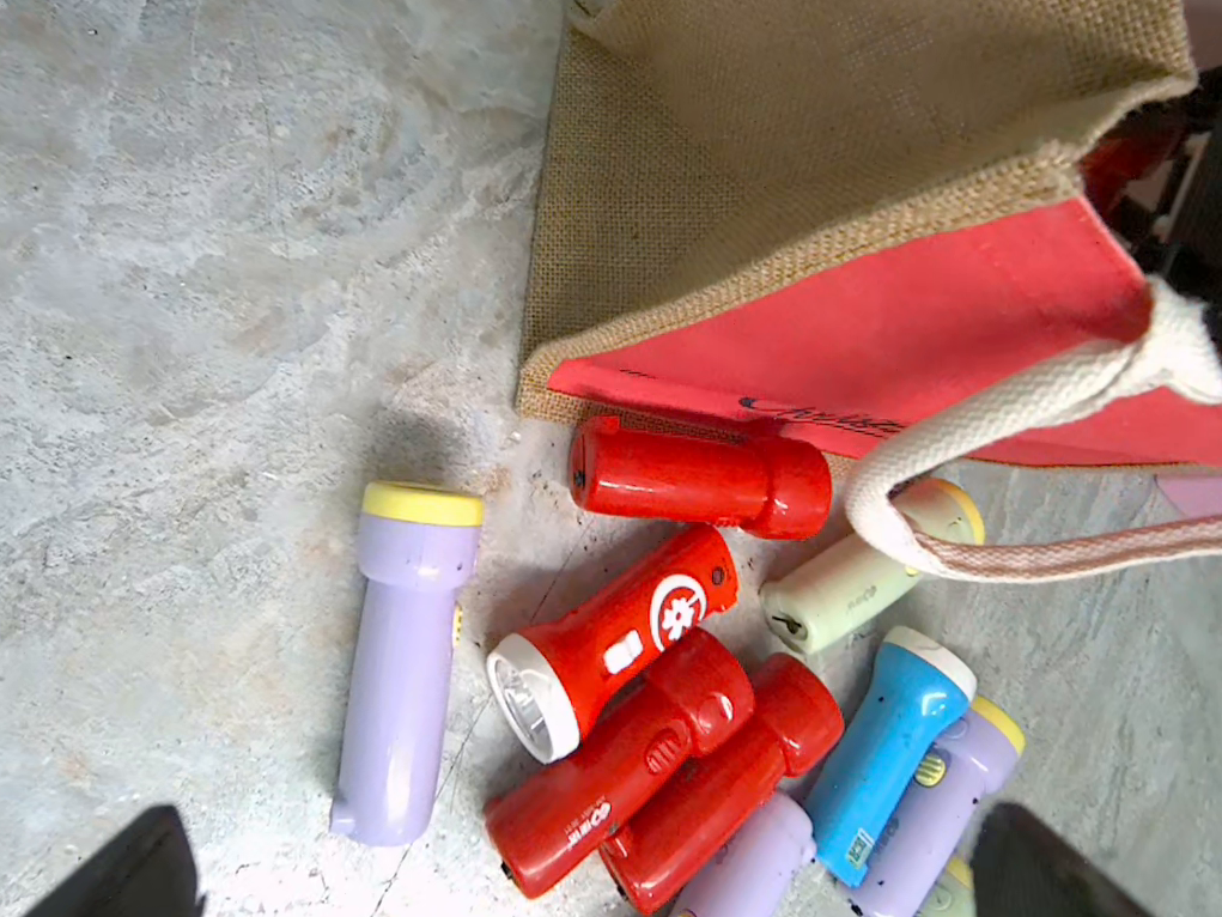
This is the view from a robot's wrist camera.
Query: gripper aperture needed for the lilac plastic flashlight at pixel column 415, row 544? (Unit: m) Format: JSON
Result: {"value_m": 0.035}
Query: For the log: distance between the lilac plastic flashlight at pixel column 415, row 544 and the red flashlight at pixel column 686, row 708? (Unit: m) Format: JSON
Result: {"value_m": 0.136}
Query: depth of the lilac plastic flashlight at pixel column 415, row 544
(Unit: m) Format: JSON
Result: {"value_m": 0.288}
